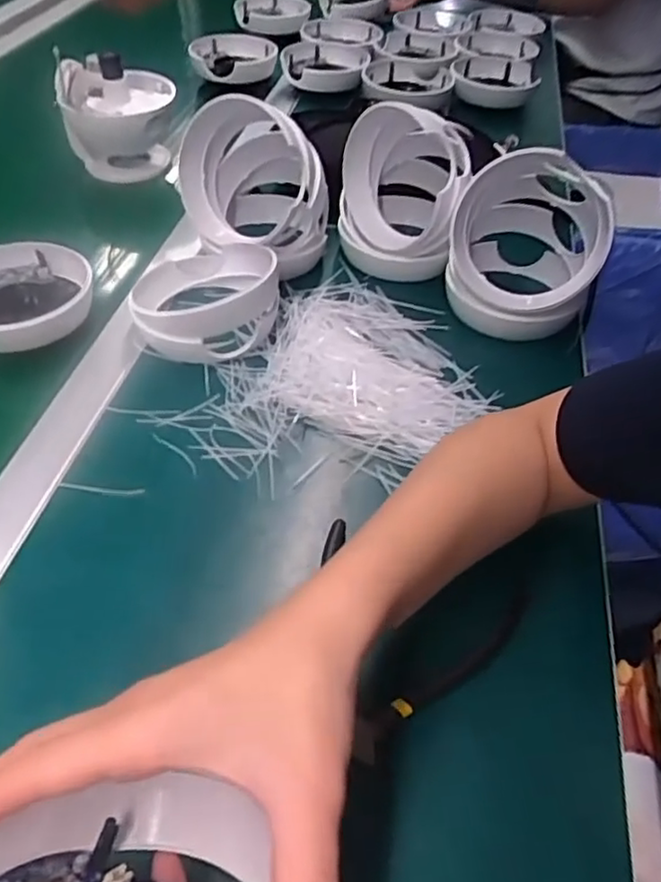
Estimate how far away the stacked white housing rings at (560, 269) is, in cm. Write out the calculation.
Endpoints: (528, 148), (528, 341)
Physical span ≈ 15.7 cm
Apparent span = 341 − 148 = 193 px
Focal length ≈ 660 px
Depth = focal length × physical span / apparent span = 660 × 15.7 / 193 = 53.7 cm
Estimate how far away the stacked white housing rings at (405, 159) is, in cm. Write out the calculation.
Endpoints: (401, 102), (401, 282)
Physical span ≈ 16.1 cm
Apparent span = 282 − 102 = 180 px
Depth = focal length × physical span / apparent span = 660 × 16.1 / 180 = 59.0 cm
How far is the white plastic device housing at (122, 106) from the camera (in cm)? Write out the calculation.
Endpoints: (113, 52), (113, 183)
Physical span ≈ 14.1 cm
Apparent span = 183 − 52 = 131 px
Depth = focal length × physical span / apparent span = 660 × 14.1 / 131 = 71.0 cm
